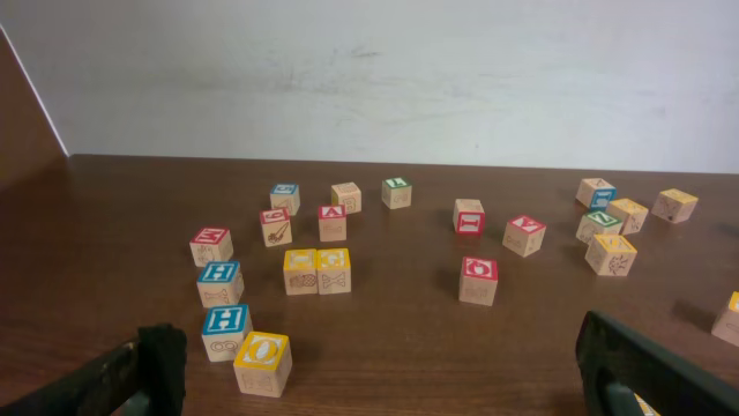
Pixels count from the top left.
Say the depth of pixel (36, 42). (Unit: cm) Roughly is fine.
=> 59 centimeters
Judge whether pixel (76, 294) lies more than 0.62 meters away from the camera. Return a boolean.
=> false
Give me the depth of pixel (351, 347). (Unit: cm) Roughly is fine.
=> 30 centimeters
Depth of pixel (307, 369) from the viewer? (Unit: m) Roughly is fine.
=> 0.28 meters
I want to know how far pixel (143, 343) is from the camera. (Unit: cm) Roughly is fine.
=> 8 centimeters
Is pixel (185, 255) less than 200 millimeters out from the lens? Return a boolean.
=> false
